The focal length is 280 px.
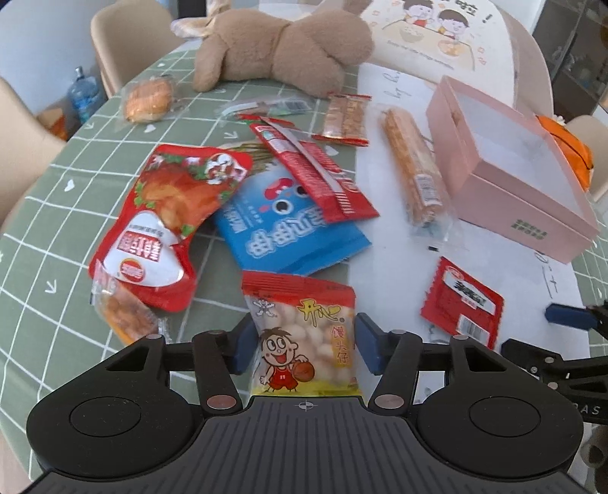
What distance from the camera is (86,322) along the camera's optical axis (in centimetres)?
15.2

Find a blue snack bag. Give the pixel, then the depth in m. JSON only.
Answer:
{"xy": [285, 228], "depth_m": 0.194}

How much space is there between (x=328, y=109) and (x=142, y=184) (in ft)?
0.70

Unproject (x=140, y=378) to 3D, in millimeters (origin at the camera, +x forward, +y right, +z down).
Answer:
(62, -45, 35)

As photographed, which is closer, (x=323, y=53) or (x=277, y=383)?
(x=277, y=383)

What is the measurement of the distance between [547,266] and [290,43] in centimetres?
39.6

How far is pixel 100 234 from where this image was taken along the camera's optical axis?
0.19 metres

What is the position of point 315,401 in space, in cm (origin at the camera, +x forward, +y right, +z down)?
(6.2, 0.2, 3.6)

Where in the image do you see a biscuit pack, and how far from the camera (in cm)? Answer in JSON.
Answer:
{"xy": [348, 118], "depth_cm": 28.3}

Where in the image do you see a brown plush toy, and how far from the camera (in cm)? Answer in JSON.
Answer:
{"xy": [285, 46], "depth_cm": 27.7}

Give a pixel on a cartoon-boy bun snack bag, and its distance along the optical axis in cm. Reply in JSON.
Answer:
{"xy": [304, 334], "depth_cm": 13.9}

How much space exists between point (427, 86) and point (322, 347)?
1.507 ft

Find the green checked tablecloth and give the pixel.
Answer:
[49,213]

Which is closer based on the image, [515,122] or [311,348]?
[311,348]

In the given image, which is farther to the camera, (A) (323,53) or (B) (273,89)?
(B) (273,89)

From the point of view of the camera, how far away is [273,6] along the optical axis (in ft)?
2.32

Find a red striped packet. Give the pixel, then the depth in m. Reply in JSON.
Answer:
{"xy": [315, 171], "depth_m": 0.219}

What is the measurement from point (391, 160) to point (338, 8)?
216mm

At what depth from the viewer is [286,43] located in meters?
0.28

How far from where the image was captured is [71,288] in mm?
161

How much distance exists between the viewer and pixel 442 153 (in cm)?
27.5

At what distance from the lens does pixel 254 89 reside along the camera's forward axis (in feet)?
1.07

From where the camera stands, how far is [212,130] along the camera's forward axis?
0.27m
